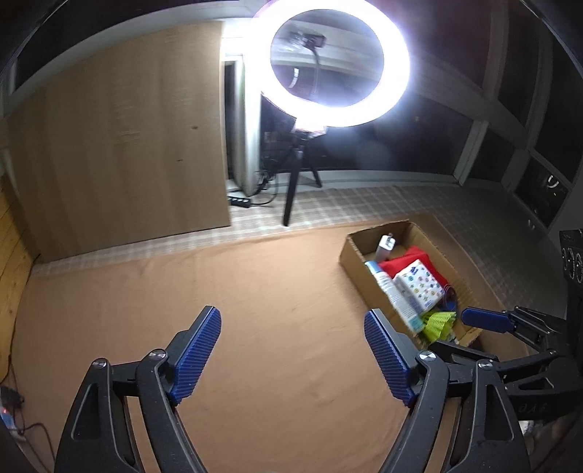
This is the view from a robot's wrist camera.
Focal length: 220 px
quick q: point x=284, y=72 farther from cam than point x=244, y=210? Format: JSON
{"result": false}
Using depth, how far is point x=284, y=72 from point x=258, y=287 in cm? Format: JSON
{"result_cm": 37.1}
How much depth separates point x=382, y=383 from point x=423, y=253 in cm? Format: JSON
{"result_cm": 10.9}
